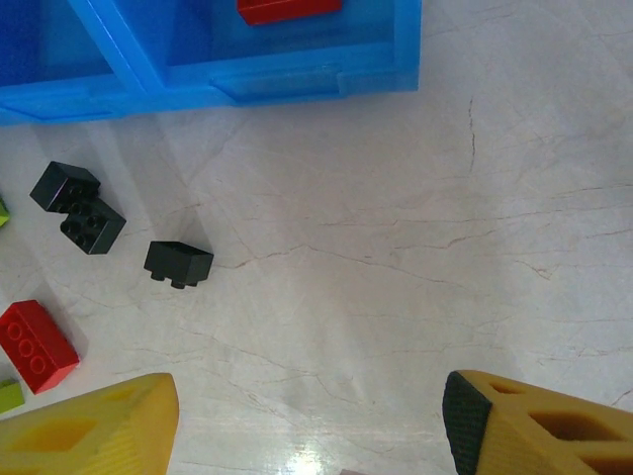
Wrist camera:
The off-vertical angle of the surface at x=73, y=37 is 89°.
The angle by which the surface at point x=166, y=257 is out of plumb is 88°.
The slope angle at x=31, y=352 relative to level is 4°.
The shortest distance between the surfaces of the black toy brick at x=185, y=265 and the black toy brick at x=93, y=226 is 4.6 cm.
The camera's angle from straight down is 13°.
